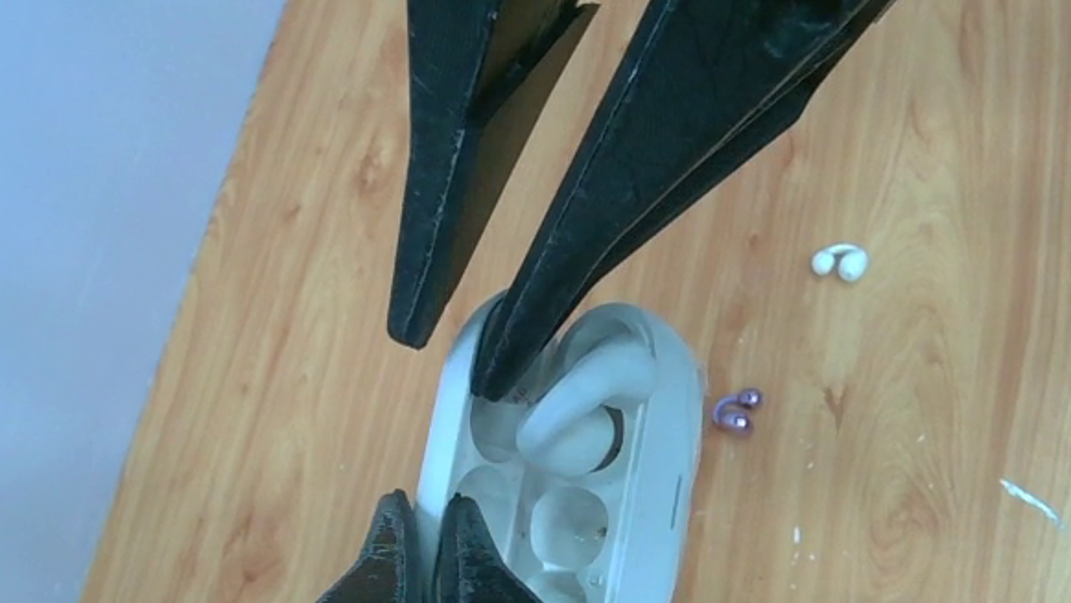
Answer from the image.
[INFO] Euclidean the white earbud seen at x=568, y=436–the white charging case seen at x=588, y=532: 2 centimeters
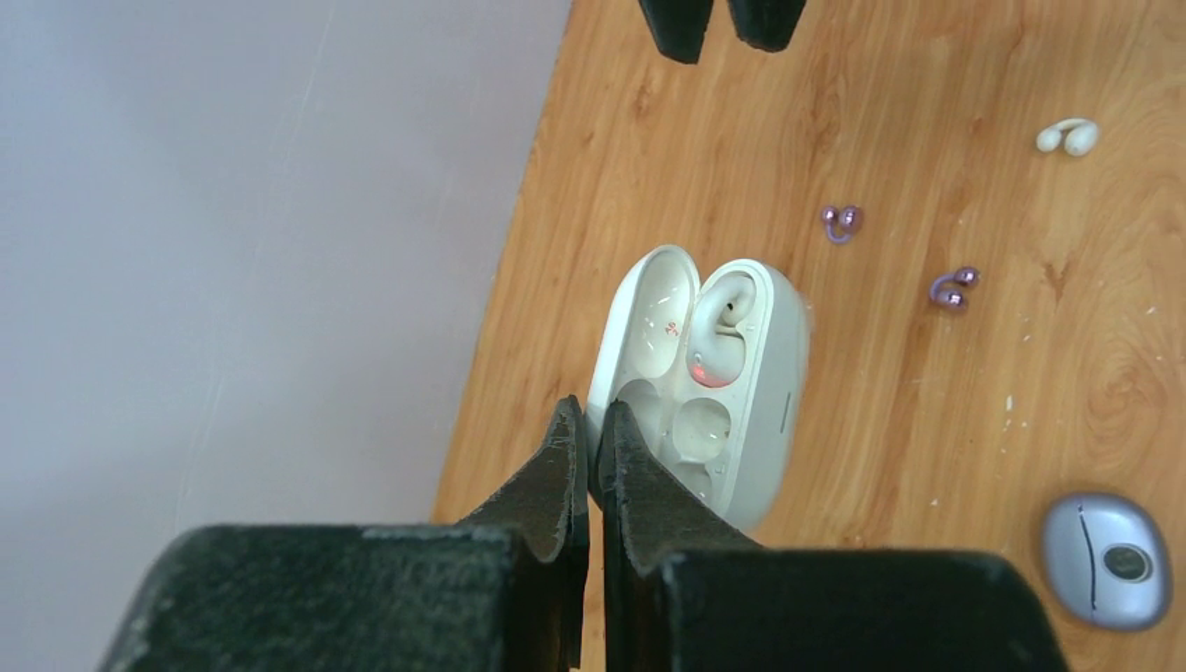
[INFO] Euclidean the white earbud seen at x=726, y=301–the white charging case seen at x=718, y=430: 3 centimeters
